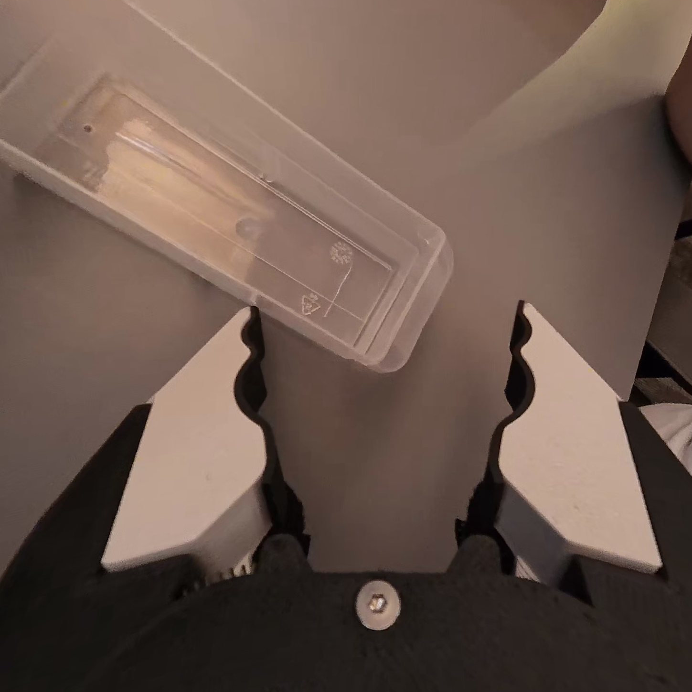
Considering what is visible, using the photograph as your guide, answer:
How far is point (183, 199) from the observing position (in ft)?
0.505

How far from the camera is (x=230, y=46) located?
162 mm

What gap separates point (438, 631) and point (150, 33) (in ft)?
0.677

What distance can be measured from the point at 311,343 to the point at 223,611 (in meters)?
0.116

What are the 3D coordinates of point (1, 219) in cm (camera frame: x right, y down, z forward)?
(-11.2, -4.3, 14.1)

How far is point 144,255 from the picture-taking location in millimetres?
151

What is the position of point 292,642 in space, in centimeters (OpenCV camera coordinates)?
(-0.6, 3.6, 4.9)

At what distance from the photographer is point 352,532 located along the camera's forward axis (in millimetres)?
162

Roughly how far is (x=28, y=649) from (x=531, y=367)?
10.1 centimetres

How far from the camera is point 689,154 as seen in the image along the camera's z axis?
21.0cm

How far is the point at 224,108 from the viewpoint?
6.20 inches

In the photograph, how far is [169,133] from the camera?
6.05 inches

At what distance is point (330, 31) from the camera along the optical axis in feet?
0.564

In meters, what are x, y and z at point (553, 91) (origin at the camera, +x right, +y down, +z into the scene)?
(0.119, -0.144, 0.201)

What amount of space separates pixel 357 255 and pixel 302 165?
4.4 cm

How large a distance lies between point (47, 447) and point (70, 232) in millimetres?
73

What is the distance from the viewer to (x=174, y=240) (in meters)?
0.139
